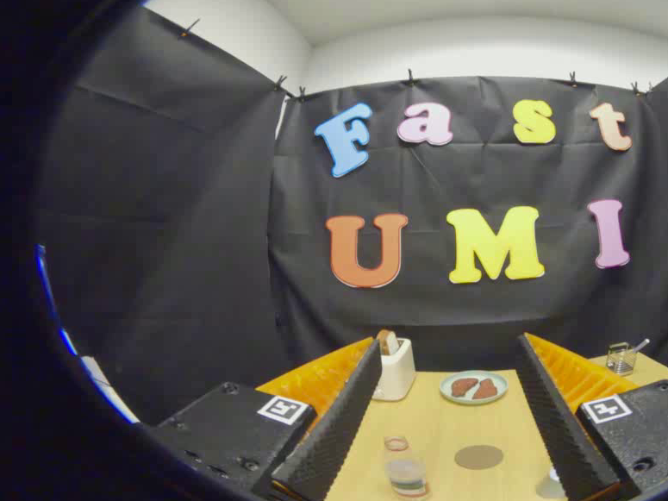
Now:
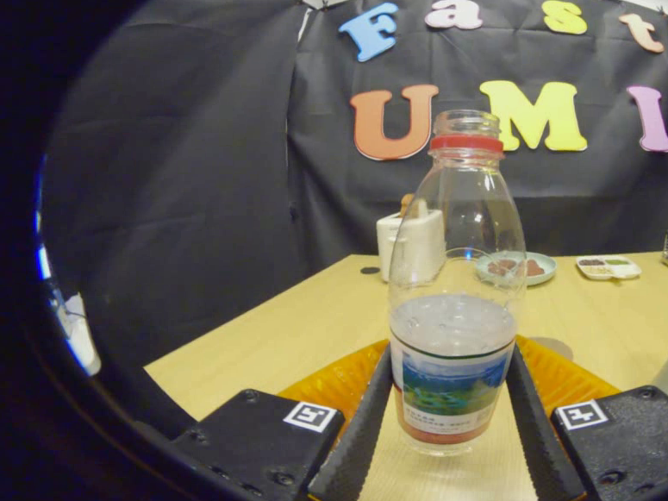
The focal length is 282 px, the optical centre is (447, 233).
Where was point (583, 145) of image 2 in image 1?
[540, 271]
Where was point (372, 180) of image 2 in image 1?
[349, 304]
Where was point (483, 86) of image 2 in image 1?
[449, 216]
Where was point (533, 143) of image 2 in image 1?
[493, 274]
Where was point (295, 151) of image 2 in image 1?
[276, 268]
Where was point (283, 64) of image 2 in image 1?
[261, 167]
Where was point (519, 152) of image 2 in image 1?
[481, 282]
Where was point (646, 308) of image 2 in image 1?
hidden
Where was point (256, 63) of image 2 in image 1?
[236, 169]
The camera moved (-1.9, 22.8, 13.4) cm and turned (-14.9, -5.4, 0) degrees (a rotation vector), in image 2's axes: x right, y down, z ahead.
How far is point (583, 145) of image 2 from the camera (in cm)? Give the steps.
Same point in image 1: (540, 271)
Lens distortion: too large to triangulate
Estimated depth ≈ 78.5 cm
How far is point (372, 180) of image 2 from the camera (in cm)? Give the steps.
Same point in image 1: (349, 304)
Lens distortion: too large to triangulate
Estimated depth ≈ 86.2 cm
